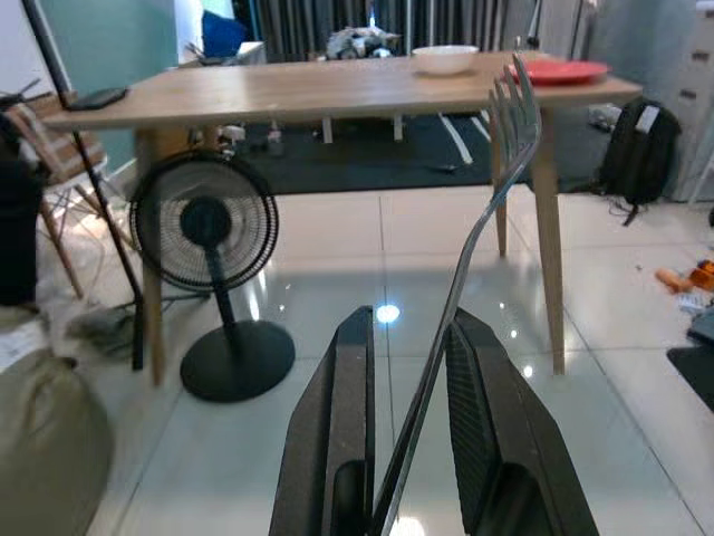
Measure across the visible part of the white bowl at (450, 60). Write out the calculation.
Actual span ~ 12.2 cm
Edges: (414, 60), (472, 60)
Apparent span = 472 - 414 = 58 px
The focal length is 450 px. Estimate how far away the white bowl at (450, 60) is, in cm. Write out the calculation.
Depth = focal length * actual span / apparent span = 450 * 12.2 / 58 = 94.7 cm
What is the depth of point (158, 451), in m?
0.953
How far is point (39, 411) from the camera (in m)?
0.728
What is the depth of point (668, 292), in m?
1.345
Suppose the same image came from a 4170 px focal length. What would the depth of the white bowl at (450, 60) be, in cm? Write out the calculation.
Depth = focal length * actual span / apparent span = 4170 * 12.2 / 58 = 877.1 cm
